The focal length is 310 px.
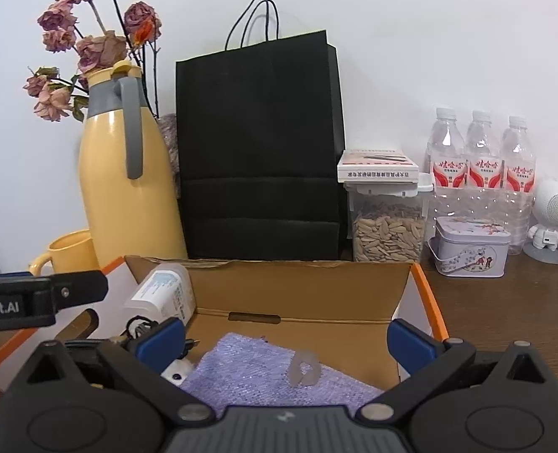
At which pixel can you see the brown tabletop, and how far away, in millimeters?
[538, 321], 249 millimeters

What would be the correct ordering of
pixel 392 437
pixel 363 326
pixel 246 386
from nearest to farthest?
pixel 392 437 → pixel 246 386 → pixel 363 326

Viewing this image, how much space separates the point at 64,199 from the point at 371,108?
84.9 cm

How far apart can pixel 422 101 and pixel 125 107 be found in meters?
0.43

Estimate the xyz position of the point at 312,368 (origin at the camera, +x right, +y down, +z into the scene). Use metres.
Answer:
(0.021, 0.090, 0.182)

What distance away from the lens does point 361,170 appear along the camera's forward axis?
13.77 inches

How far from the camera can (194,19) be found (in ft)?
1.63

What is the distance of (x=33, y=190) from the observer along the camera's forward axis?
823mm

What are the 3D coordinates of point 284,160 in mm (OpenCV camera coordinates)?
(8, -91, 424)

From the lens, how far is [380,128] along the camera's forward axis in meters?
0.47

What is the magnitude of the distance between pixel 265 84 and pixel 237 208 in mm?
188

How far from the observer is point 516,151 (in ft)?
1.22

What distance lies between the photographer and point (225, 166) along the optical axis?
0.46 meters

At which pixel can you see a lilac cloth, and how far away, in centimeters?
(261, 372), 18.4 centimeters

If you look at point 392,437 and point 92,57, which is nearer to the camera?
point 392,437

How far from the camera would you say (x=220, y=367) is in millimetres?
185

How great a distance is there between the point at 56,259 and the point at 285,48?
1.478 ft

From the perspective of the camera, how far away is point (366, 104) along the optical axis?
1.535 feet

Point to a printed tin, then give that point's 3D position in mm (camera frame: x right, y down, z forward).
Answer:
(471, 246), at (251, 23, 352)

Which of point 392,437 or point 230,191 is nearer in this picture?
point 392,437
